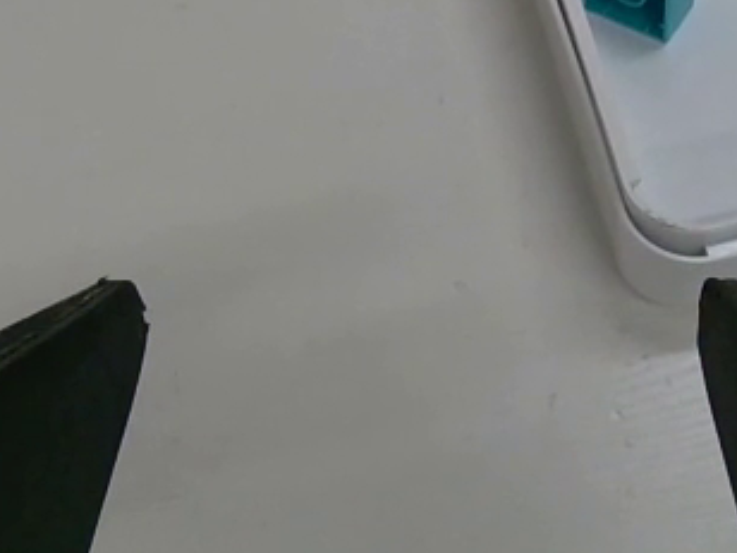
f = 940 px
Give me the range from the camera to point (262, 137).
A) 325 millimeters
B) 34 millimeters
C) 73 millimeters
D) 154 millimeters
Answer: A
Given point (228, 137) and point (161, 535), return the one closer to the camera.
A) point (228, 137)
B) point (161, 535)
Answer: B
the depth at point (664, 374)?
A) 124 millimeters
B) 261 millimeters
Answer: B
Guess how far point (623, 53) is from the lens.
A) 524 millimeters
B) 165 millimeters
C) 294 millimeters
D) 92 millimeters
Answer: C
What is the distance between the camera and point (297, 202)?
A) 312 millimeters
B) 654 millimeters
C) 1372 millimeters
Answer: A
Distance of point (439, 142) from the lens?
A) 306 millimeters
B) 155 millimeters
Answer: A
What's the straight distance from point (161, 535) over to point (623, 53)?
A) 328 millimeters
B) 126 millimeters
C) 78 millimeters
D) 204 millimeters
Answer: D
